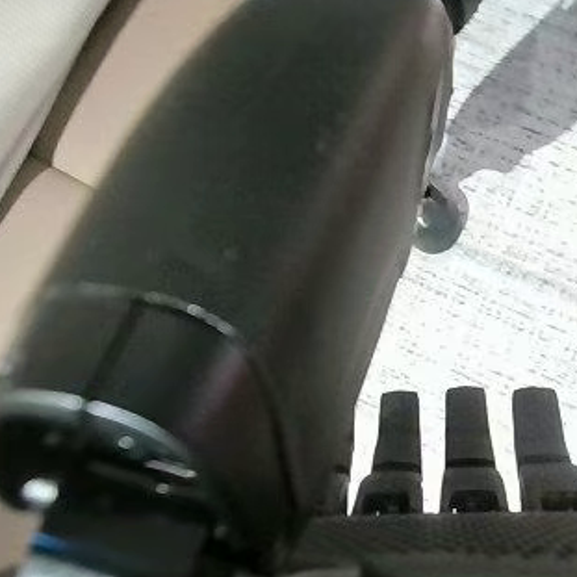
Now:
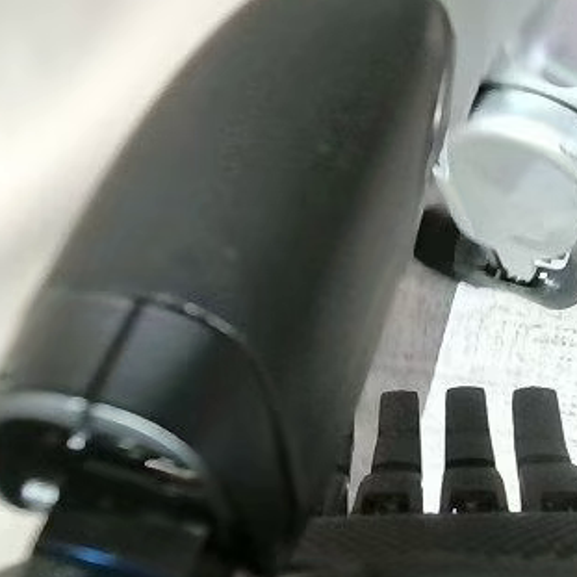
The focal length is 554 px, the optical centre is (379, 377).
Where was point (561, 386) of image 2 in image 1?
[408, 325]
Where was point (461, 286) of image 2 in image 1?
hidden
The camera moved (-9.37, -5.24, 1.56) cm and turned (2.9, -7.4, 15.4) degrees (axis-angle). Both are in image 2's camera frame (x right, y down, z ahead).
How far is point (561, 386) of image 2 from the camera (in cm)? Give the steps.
In image 1: (408, 325)
Lens distortion: small
Without the rotation = (408, 325) rotated by (-2.9, 7.4, -15.4) degrees = (468, 337)
Parallax in x = 468 - 561 = -93 px
Pixels from centre = 468 - 379 = 89 px
Depth = (focal length * move right - pixels from centre * move ahead) / parallax = (554 * (-9.37) - 89 * 1.56) / (-93) = (-5190.98 - 138.84) / (-93) = -5329.82 / (-93) = 57.3 cm
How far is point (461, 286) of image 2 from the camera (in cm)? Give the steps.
In image 1: hidden, so can't triangulate
Estimated depth ~ 61.8 cm
